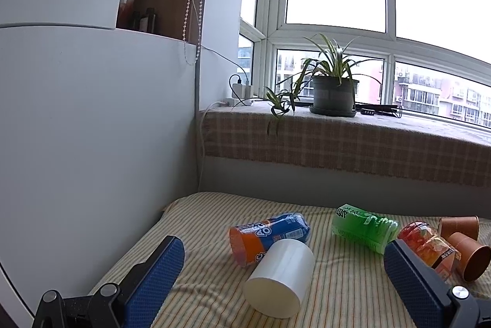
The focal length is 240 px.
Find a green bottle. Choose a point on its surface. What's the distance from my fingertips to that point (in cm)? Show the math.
Where the fingertips would meet: pixel (281, 234), depth: about 13.1 cm
Green bottle: pixel (355, 224), depth: about 40.6 cm
Forward = object depth - fingertip depth = 40.6 - 13.1 = 27.5 cm
Right of the fingertips: about 13.1 cm
Down from the fingertips: about 5.9 cm
Total distance = sqrt(forward^2 + right^2 + down^2) = sqrt(27.5^2 + 13.1^2 + 5.9^2) = 31.0 cm
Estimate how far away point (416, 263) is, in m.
0.082
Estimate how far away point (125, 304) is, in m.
0.059
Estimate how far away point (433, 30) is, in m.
1.071
